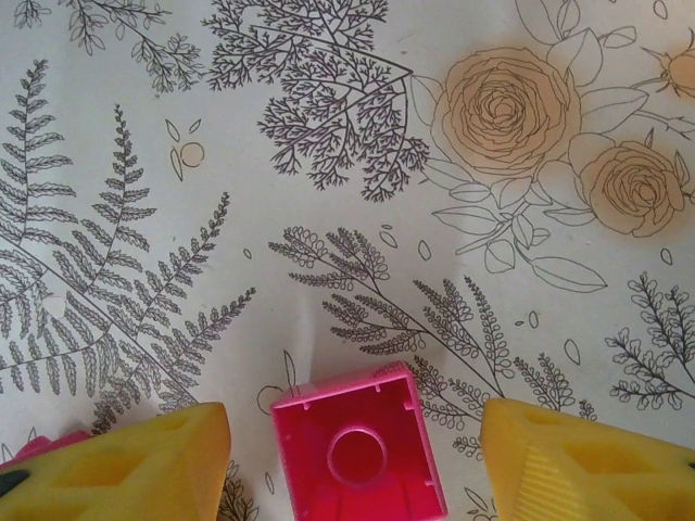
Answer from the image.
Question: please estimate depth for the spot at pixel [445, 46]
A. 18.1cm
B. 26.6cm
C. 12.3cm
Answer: C. 12.3cm

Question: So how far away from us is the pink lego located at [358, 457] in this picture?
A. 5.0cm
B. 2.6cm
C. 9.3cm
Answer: C. 9.3cm

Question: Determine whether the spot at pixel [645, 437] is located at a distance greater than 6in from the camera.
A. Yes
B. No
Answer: B. No

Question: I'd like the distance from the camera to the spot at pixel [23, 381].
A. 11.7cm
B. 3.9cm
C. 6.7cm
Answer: A. 11.7cm

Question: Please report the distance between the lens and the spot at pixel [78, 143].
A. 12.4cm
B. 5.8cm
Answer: A. 12.4cm

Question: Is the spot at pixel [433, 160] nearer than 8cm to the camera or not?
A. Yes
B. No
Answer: B. No

